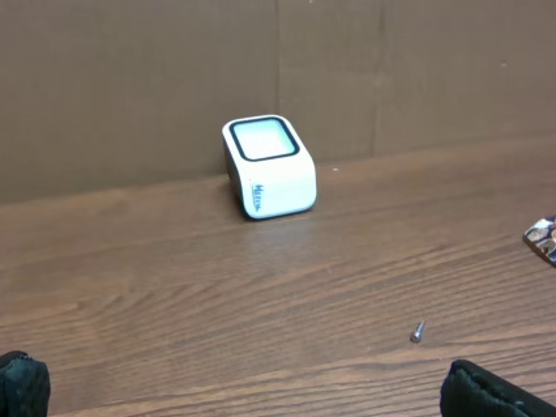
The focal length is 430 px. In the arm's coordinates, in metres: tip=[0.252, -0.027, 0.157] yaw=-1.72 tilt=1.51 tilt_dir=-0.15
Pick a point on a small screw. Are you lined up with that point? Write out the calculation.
Small screw: at (415, 337)
Where the gripper would land if it went straight down: below the picture
Offset right in the picture ~ 0.126 m
Offset up in the picture ~ 0.173 m
Picture right, in the arm's axes = (cos(yaw), sin(yaw)) = (cos(-1.72), sin(-1.72)) = (-0.149, -0.989)
Picture up, in the arm's axes = (-sin(yaw), cos(yaw)) = (0.989, -0.149)
Move = offset right * picture right + offset up * picture up = 0.126 * (-0.149, -0.989) + 0.173 * (0.989, -0.149) = (0.152, -0.150) m
Target = tip + move = (0.252, -0.027) + (0.152, -0.150) = (0.404, -0.177) m
Length of the move = sqrt(0.152**2 + (-0.150)**2) = 0.214 m
Lined up (within 0.02 m)? 0.214 >= 0.02, so no
